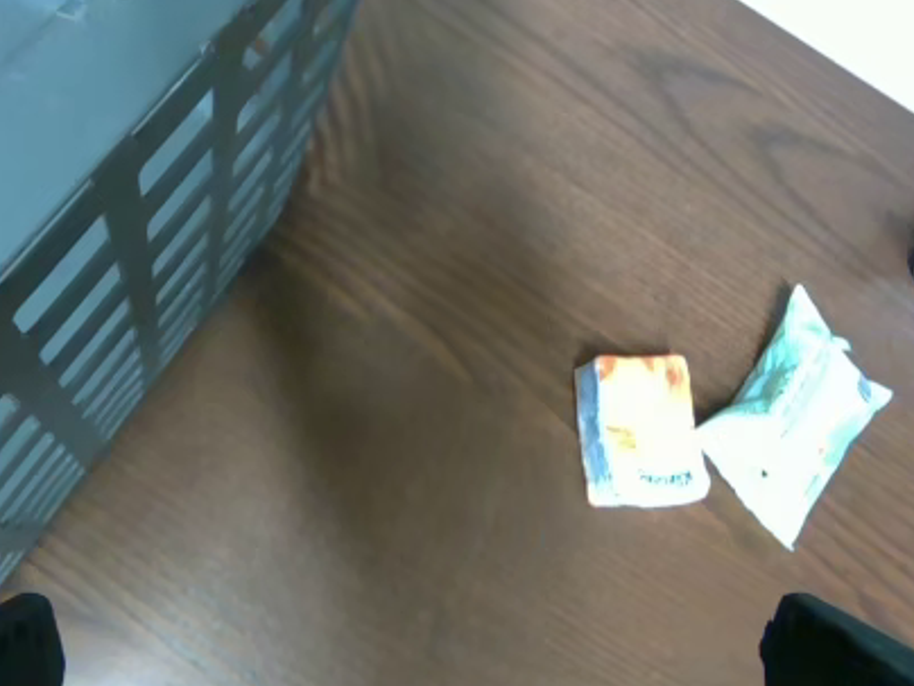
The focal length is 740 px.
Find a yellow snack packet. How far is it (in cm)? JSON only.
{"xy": [643, 467], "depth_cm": 36.2}
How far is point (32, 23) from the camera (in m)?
0.36
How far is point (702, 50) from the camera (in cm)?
48.3
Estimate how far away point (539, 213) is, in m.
0.42
